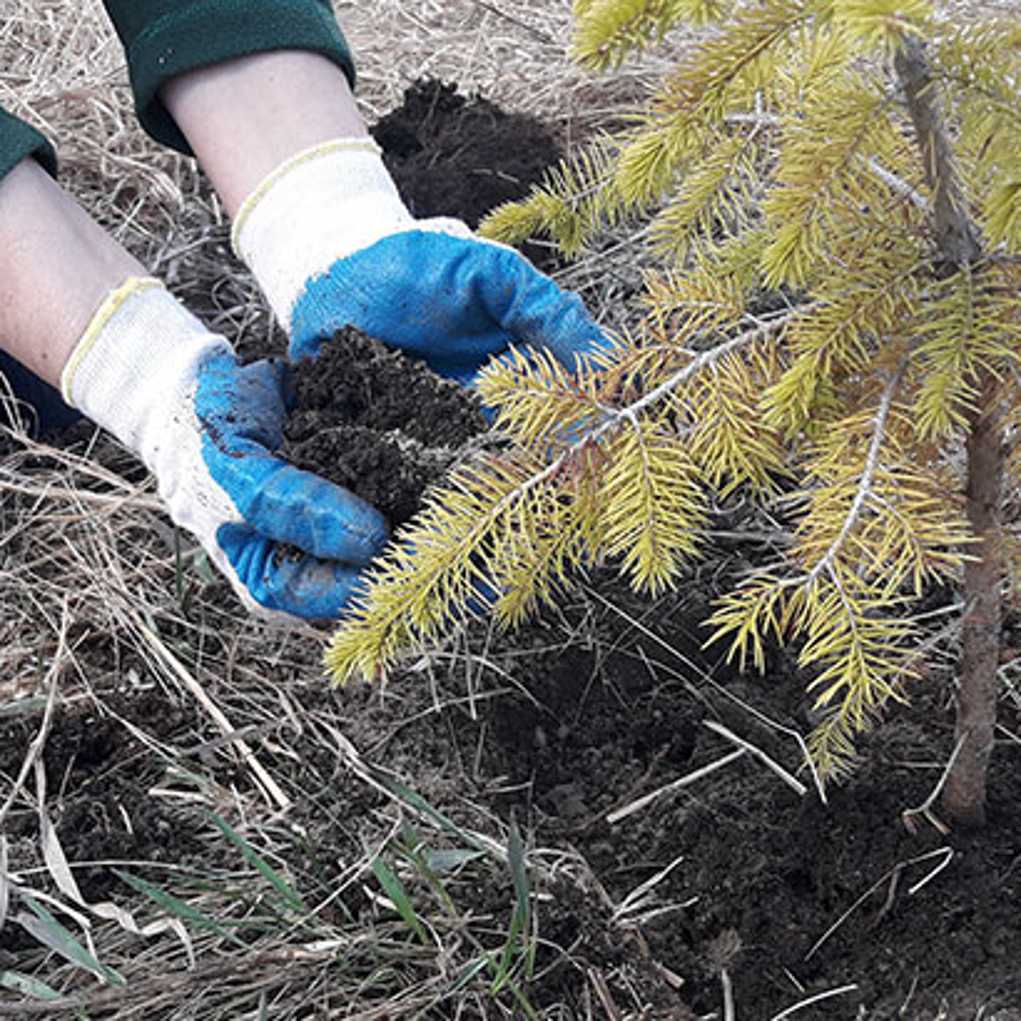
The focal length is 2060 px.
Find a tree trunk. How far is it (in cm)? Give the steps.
Location: (982, 464)
Edges: (915, 38), (982, 823)
Span in the image = √((982 − 915)² + (823 − 38)²) = 788 px
Real span ≈ 34.5 cm
Depth = focal length × real span / span in the image = 2060 × 34.5 / 788 = 90.2 cm
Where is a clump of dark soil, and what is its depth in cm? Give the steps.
Location: (377, 422)
Edges: (292, 379), (454, 461)
Span in the image = √((454 − 292)² + (461 − 379)²) = 182 px
Real span ≈ 9.4 cm
Depth = focal length × real span / span in the image = 2060 × 9.4 / 182 = 106.4 cm
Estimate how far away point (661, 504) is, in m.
0.855
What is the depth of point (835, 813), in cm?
98.7
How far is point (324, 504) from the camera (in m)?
1.026
